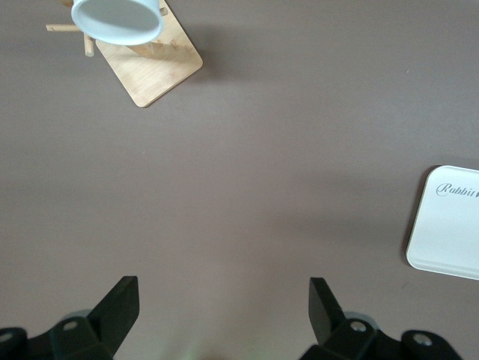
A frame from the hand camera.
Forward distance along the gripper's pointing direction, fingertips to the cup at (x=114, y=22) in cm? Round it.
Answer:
18 cm
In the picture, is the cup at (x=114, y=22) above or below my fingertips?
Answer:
Above
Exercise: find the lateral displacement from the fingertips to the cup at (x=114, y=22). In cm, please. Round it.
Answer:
Left 13 cm
